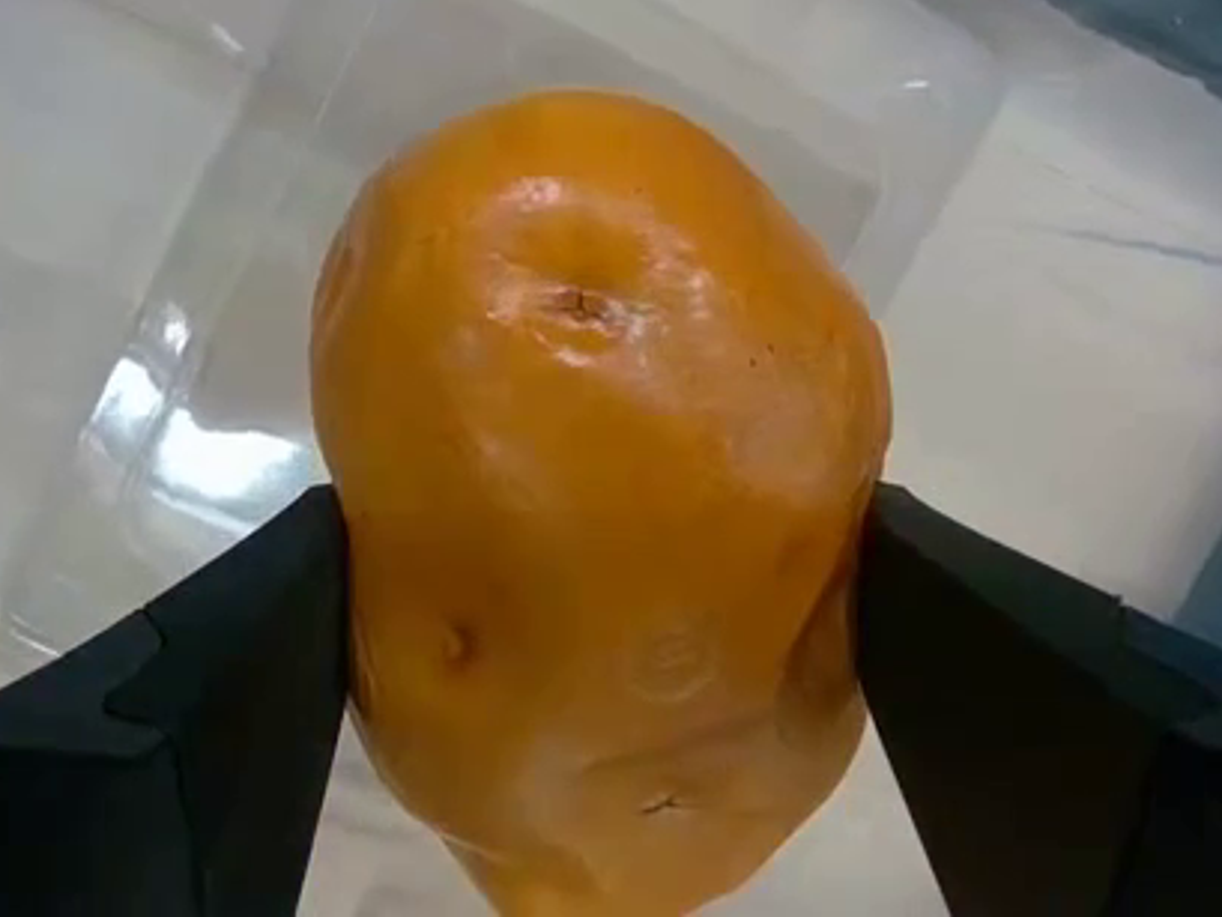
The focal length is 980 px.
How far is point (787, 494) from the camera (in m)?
0.090
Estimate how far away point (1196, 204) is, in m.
0.217
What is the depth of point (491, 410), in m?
0.086
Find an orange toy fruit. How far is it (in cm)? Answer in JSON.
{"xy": [596, 500], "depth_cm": 8.6}
